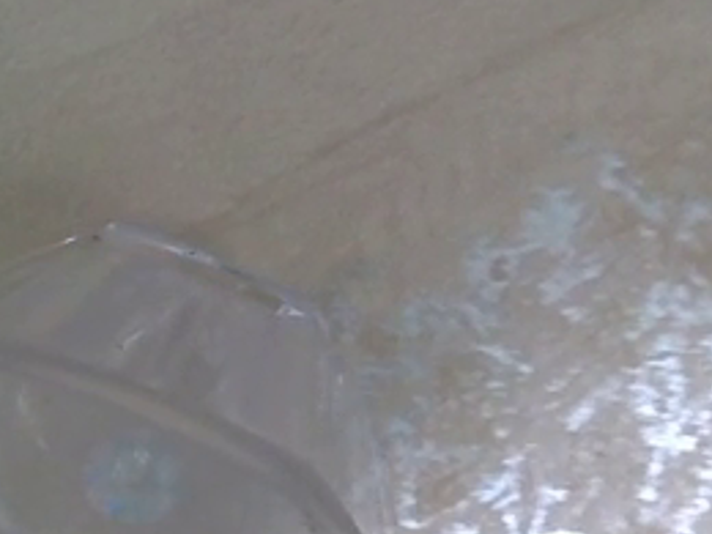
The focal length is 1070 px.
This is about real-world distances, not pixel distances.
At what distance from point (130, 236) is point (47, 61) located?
0.094 feet

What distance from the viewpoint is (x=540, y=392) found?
167mm

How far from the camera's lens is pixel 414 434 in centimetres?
16.7

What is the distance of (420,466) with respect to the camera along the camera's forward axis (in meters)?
0.167

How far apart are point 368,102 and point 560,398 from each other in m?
0.055

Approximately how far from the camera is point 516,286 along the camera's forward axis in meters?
0.166

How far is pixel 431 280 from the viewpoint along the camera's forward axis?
166 mm

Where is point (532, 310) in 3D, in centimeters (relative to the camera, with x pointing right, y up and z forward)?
(2.8, -0.7, 16.6)

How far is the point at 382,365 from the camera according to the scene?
0.166 meters

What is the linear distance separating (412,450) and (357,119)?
5.2 centimetres

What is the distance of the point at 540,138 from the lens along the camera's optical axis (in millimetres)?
165

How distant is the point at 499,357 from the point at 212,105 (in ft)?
0.192

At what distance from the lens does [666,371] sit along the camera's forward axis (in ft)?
0.547

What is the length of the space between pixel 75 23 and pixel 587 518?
11.0cm

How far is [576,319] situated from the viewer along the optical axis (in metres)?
0.166

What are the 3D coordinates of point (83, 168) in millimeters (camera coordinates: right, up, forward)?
(-41, 15, 165)

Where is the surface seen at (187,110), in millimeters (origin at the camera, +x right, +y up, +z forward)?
(-25, 23, 165)

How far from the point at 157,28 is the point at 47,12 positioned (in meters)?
0.016
